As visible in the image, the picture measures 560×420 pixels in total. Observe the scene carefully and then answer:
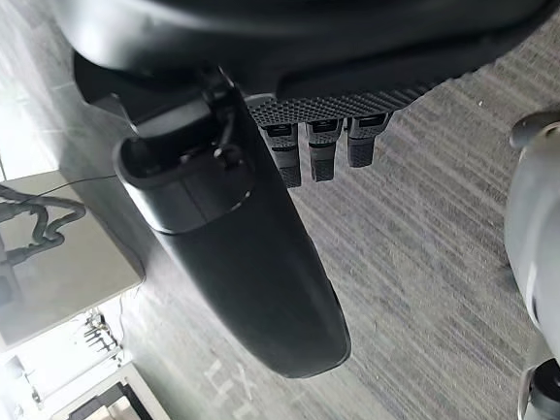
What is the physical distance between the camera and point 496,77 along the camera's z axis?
1.495 ft

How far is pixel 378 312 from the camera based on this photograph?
718 mm

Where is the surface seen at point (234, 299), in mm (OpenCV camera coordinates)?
(-11, 22, 71)

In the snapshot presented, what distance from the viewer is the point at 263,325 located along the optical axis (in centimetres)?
7.4

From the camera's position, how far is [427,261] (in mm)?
605

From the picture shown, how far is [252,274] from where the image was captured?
0.225 ft

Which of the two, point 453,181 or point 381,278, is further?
point 381,278

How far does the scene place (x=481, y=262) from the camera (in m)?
0.547

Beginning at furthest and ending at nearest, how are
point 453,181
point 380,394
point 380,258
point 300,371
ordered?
1. point 380,394
2. point 380,258
3. point 453,181
4. point 300,371

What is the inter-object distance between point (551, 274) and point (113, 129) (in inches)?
56.95

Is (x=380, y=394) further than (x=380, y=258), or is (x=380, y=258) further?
(x=380, y=394)

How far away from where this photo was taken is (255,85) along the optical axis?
6.6 cm

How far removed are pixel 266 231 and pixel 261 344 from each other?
35mm

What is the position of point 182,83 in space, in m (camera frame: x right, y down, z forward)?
(-0.020, -0.026, 0.061)

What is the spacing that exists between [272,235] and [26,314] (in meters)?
1.790

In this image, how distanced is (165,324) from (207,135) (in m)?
1.846

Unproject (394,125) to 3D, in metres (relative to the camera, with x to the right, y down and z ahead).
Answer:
(0.216, -0.158, 0.561)

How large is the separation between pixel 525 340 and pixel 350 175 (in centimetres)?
45.7

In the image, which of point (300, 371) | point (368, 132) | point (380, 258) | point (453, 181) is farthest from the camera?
point (380, 258)

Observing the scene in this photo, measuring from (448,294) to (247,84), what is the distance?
674mm

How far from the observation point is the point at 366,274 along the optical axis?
70.3 cm

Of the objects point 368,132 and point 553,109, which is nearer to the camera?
point 368,132

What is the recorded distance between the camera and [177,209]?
6.4cm
